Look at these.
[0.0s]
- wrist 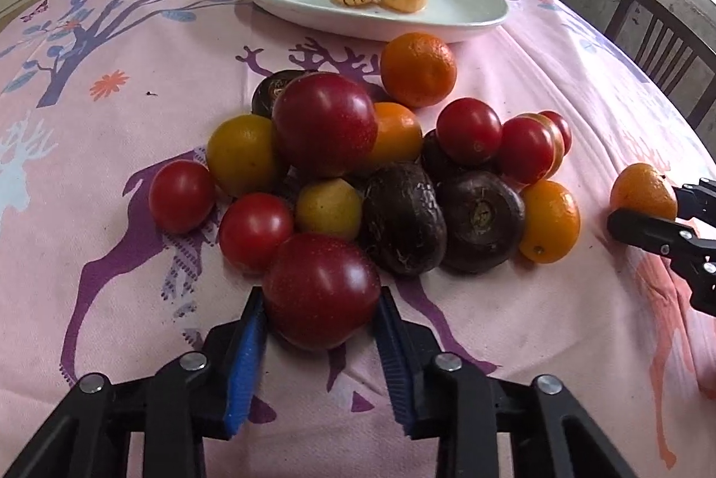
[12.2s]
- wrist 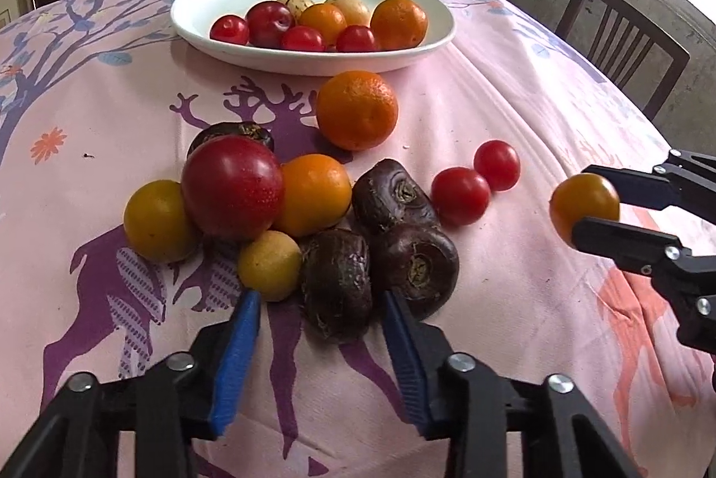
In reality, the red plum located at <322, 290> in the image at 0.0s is 3.7 cm wide.
